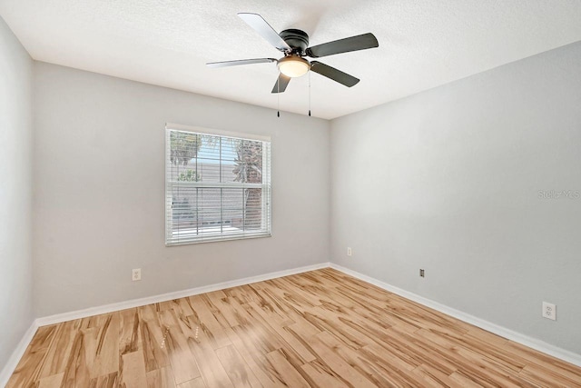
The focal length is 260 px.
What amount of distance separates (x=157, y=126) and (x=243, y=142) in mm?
1075

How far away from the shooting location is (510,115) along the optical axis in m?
2.38

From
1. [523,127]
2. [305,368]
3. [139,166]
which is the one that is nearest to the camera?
[305,368]

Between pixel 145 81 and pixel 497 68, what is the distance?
3578 millimetres

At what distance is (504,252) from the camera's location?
7.93 ft

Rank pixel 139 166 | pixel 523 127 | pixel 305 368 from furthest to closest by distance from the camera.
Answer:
pixel 139 166, pixel 523 127, pixel 305 368

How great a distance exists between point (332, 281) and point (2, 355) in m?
3.23

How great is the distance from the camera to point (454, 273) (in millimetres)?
2785

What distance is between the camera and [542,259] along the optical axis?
7.20ft

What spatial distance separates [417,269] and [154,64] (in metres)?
3.60

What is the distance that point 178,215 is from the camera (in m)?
3.15

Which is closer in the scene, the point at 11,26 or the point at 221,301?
the point at 11,26

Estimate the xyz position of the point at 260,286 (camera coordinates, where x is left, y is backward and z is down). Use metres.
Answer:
(0.40, -3.51, 1.25)

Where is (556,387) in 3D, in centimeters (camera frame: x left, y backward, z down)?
(-179, -175, 130)

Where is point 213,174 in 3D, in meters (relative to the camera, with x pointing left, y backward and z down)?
(0.99, -3.38, -0.26)

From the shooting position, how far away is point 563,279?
2090 mm

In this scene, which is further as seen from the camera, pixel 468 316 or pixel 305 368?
pixel 468 316

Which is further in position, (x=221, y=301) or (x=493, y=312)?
(x=221, y=301)

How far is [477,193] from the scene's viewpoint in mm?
2590

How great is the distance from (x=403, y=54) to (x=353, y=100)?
117 cm

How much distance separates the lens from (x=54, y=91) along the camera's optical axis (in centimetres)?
251

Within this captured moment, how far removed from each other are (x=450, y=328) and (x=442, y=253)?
29.6 inches

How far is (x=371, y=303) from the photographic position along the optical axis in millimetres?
3016
